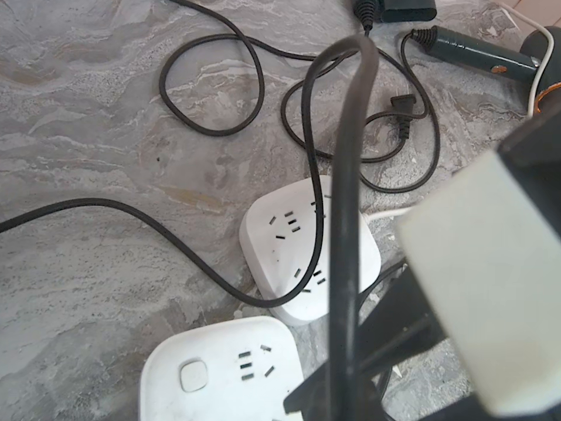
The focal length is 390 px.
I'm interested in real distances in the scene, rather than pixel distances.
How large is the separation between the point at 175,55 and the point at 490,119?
1.242 ft

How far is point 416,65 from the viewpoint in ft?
1.517

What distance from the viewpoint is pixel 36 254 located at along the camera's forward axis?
28.6 centimetres

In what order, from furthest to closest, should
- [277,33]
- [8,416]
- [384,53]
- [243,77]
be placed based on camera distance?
1. [384,53]
2. [277,33]
3. [243,77]
4. [8,416]

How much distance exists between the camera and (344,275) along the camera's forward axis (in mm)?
79

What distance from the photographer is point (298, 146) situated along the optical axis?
1.213ft

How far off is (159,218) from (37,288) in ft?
0.264

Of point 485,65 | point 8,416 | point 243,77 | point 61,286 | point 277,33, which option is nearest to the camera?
point 8,416

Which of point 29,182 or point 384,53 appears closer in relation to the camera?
point 29,182

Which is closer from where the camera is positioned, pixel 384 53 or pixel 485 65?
pixel 384 53

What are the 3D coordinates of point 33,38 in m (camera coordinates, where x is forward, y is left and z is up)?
(0.338, 0.191, 0.129)

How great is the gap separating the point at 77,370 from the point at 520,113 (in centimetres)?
54.6

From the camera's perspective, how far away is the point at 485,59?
0.464m

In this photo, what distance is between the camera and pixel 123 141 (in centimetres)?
32.8

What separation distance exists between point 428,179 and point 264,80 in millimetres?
195

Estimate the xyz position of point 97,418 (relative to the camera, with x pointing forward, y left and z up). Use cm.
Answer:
(26.5, 10.4, -11.3)

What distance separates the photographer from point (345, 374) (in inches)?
3.19

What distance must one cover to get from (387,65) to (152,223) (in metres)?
0.306

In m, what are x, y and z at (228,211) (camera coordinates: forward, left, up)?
(0.330, 0.038, 0.001)

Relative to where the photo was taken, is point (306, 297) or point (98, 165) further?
point (98, 165)

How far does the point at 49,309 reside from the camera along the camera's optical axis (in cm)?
27.8

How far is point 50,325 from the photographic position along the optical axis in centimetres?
27.5

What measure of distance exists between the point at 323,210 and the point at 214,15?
0.220 metres
